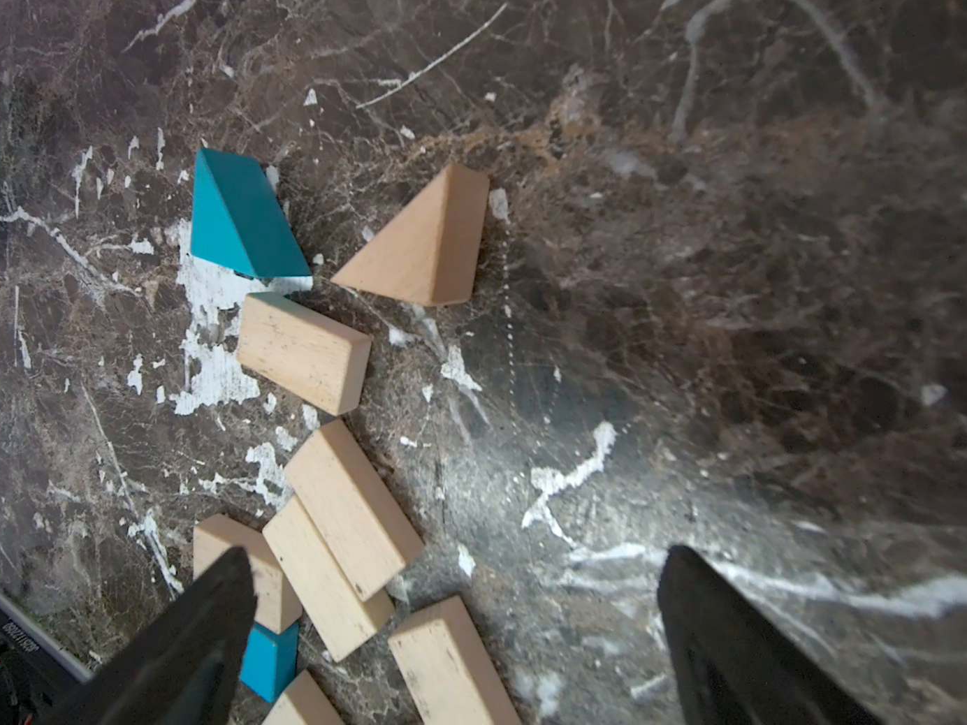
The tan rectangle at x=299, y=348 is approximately 3 cm in width.
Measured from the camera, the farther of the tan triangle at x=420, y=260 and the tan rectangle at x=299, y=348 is the tan rectangle.
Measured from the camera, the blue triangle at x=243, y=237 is 18 cm away.
